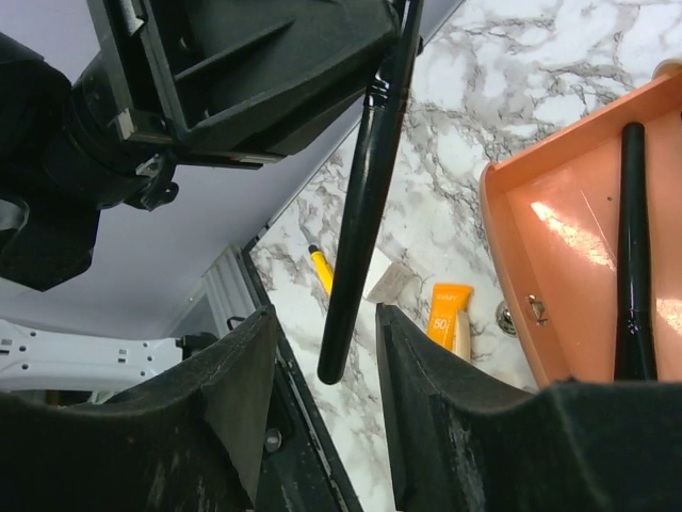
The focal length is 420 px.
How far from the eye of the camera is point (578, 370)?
217mm

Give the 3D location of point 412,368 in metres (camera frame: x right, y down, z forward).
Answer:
(0.015, 0.023, 0.088)

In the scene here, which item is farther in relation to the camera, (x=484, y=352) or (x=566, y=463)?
(x=484, y=352)

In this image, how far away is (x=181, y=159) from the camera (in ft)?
0.55

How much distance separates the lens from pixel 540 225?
0.26 metres

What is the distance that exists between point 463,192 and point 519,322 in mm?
358

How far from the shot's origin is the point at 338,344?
0.16m

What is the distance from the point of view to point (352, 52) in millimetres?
127

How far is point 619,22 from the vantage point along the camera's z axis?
1.485 ft

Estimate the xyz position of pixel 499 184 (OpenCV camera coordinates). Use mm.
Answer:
(99, -48, 265)

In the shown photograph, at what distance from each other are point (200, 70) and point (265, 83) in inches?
0.95

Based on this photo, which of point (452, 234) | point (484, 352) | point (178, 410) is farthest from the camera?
point (452, 234)

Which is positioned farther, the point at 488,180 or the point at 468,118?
the point at 468,118

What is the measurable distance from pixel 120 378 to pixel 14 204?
0.28 m

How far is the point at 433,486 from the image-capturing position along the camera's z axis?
0.220 ft

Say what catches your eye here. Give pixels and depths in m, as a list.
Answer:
- orange tube (448, 314): 0.448 m

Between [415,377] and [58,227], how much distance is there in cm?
23.8

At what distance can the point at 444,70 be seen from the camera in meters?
0.59
